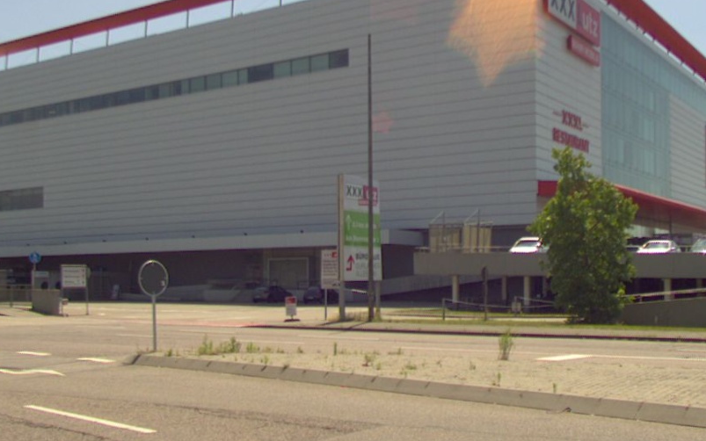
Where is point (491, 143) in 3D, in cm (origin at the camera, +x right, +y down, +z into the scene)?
(1121, -597, 7099)

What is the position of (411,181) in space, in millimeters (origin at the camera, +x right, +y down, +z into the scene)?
(5059, -3228, 74963)

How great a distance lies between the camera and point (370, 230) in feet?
122

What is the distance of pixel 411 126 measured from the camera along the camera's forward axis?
7535cm

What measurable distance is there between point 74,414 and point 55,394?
2668 millimetres

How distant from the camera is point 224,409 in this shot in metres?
11.3

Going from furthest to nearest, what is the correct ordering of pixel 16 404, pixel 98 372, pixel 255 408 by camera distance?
pixel 98 372, pixel 16 404, pixel 255 408

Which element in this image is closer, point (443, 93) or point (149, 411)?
point (149, 411)

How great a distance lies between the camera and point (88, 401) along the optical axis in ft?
41.7

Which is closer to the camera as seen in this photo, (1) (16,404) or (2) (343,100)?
(1) (16,404)

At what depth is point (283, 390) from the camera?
1326 centimetres

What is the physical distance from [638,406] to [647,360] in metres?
11.9

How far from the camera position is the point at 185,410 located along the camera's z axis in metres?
11.4

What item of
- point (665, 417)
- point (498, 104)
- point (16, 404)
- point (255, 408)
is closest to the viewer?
point (665, 417)

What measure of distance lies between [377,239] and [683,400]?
27706mm

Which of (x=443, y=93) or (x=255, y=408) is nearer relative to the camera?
(x=255, y=408)

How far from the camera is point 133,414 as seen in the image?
11298 mm

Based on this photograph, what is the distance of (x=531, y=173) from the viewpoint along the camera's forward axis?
226 ft

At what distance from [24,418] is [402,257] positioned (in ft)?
215

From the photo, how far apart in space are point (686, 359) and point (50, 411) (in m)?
15.4

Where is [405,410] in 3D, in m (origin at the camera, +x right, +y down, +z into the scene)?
(0.67, 2.33, 10.95)

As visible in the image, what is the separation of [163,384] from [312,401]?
386cm

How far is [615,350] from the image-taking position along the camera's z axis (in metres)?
25.3
